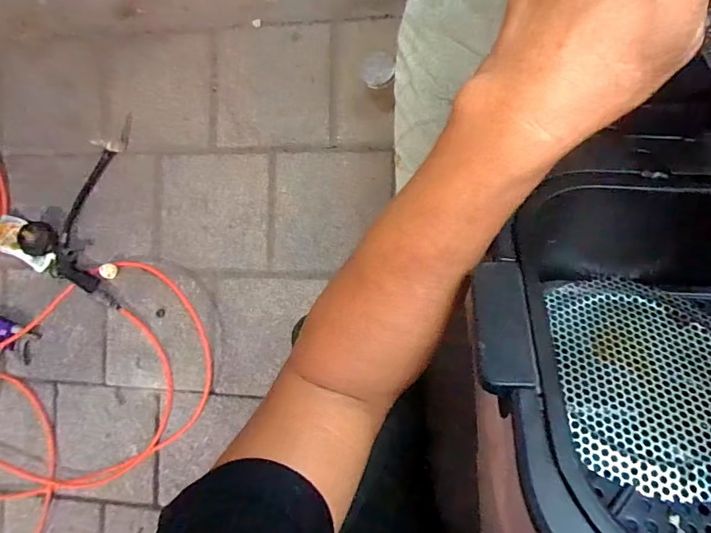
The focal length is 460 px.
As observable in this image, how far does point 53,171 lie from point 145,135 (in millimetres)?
242

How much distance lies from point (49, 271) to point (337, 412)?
0.963m

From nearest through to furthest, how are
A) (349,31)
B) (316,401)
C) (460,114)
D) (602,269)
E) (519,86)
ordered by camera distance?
(519,86), (460,114), (316,401), (602,269), (349,31)

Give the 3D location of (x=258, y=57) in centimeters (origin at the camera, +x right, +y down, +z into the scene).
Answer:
(-19.5, -42.7, 95.0)

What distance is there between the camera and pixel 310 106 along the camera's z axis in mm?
916

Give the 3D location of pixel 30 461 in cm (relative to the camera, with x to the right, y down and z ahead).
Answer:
(-67.6, 40.7, 101.2)

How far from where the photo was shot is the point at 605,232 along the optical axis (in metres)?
0.373

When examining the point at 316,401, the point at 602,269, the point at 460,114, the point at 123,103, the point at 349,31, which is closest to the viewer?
the point at 460,114

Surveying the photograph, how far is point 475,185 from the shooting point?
239 mm

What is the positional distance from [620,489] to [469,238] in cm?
17.9

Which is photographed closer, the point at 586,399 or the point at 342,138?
the point at 586,399

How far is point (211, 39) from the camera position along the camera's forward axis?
3.181 ft

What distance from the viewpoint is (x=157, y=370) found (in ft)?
3.233

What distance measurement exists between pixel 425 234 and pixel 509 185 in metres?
0.054

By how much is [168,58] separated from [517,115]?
969 millimetres

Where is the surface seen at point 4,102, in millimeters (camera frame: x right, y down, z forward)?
(-751, -353, 1040)

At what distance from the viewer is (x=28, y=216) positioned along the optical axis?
1024mm

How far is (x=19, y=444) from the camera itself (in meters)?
1.017

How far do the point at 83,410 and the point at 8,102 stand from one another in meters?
0.681

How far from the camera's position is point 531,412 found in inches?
7.82

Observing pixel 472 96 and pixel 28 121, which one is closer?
pixel 472 96

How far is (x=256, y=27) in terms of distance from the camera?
3.091ft

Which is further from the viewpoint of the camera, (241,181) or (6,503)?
(6,503)
